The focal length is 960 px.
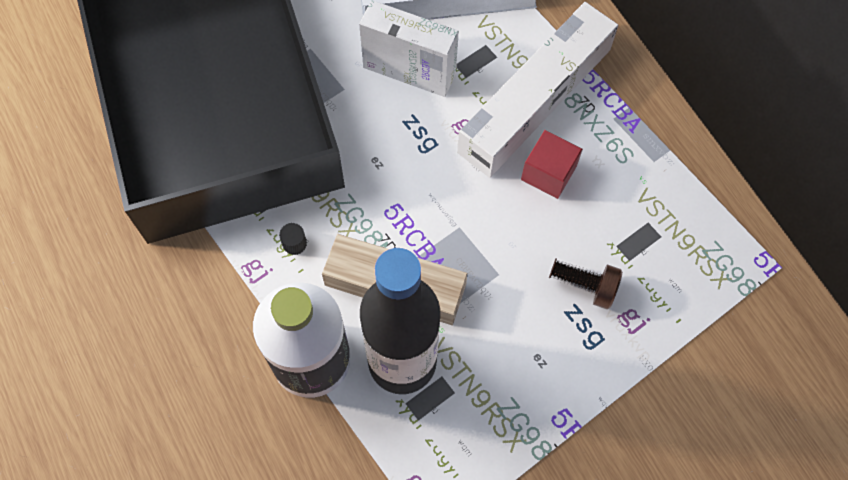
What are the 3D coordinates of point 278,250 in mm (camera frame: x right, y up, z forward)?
(-132, -10, 876)

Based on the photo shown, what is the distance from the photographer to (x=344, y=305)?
2.812ft

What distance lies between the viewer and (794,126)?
3.870 ft

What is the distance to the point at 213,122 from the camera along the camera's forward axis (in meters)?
0.921

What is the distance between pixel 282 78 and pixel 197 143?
10.5cm

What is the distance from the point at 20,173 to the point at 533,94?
486 mm

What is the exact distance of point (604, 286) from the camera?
0.827m

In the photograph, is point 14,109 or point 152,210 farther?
point 14,109

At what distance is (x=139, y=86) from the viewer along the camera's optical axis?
935 mm

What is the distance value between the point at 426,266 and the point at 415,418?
13.0 centimetres

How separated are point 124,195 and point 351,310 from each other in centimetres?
21.8

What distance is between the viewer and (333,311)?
0.740m

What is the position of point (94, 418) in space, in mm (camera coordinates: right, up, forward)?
(-280, -152, 820)

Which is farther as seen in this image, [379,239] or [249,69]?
[249,69]

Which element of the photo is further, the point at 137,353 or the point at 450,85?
the point at 450,85

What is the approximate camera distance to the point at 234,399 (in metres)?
0.827

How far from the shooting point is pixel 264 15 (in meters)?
0.967
